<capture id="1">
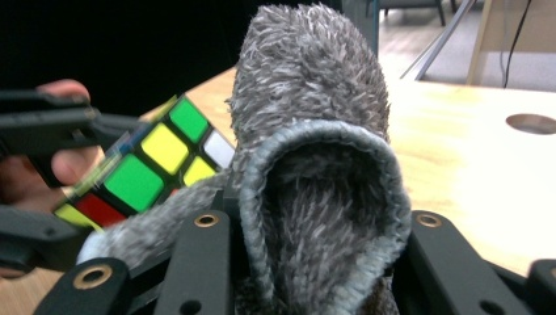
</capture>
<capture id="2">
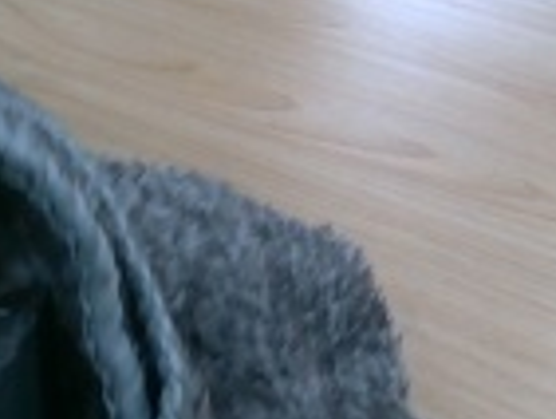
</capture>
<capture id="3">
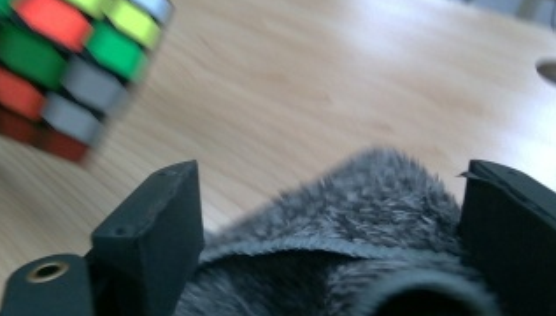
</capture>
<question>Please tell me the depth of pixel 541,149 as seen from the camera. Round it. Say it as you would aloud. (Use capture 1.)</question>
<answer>Twenty-eight centimetres</answer>
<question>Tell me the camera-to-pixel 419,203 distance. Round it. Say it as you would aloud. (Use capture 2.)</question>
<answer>Twenty-four centimetres</answer>
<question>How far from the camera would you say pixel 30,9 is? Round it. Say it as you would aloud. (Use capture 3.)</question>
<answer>Fourteen centimetres</answer>
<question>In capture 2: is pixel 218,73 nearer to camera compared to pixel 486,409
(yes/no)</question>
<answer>No</answer>
